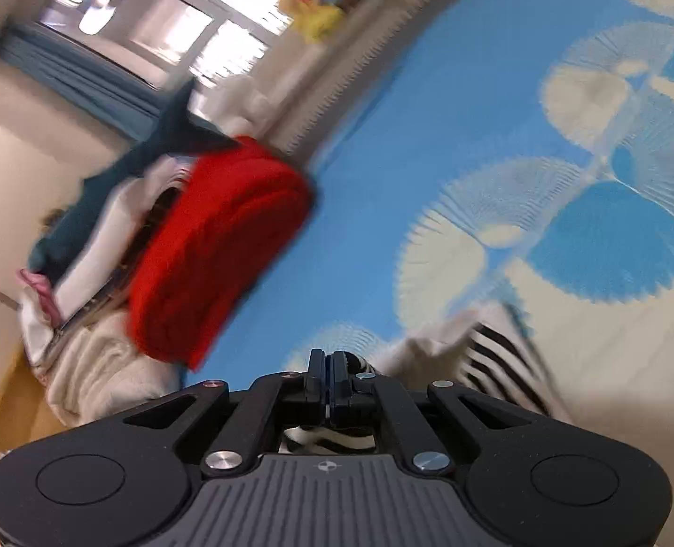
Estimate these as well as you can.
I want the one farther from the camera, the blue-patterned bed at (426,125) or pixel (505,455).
the blue-patterned bed at (426,125)
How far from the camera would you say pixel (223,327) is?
83.8 cm
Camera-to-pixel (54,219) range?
103.7 cm
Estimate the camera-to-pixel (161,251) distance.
71.2 cm
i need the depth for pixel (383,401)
8.3 cm
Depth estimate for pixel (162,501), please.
4.2 cm
